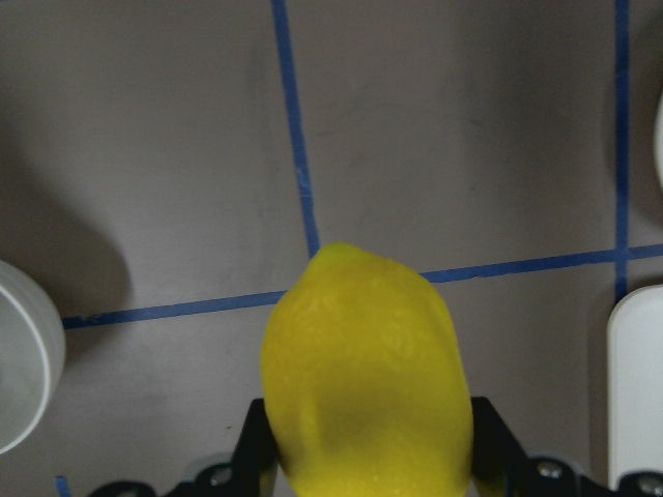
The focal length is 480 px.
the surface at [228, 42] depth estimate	33.3 centimetres
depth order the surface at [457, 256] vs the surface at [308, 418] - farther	the surface at [457, 256]
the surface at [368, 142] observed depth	35.2 centimetres
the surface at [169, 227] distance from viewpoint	36.4 centimetres
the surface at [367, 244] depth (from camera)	37.1 centimetres
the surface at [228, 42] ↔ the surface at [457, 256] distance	22.9 centimetres
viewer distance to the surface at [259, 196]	36.0 centimetres
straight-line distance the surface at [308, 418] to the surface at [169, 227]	27.4 centimetres
